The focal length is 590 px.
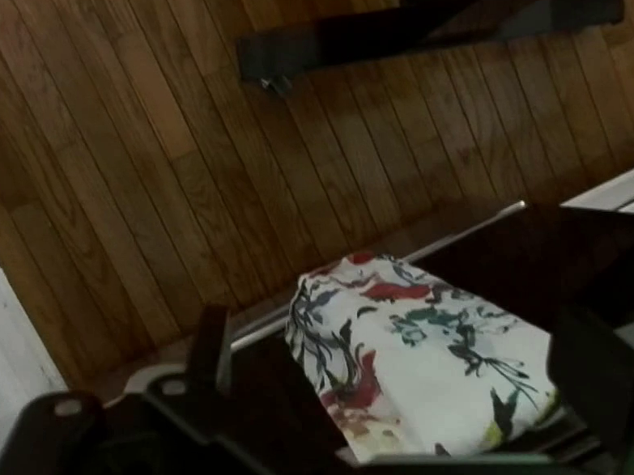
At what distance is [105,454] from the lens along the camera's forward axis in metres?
0.10

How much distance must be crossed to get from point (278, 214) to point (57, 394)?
1000 millimetres

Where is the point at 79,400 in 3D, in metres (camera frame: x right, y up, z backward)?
(-0.043, -0.030, -0.105)

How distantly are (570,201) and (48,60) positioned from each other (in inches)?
39.27

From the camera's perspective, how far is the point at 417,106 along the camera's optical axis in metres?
1.11

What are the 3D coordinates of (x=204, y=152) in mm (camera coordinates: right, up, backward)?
(-205, 154, -1073)

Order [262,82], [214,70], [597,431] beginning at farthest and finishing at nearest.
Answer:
1. [214,70]
2. [262,82]
3. [597,431]

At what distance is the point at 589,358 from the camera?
0.475 ft

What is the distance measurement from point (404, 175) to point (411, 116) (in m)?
0.11

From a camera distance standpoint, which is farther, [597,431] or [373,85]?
[373,85]

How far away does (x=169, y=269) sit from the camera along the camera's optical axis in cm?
108.6

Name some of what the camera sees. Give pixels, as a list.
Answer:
- kitchen towel (423, 349)

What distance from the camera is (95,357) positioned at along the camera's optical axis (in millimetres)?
1083

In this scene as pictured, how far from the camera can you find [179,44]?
1045mm

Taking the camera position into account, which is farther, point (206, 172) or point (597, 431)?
point (206, 172)

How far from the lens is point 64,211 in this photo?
3.458ft

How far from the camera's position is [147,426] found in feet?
0.35
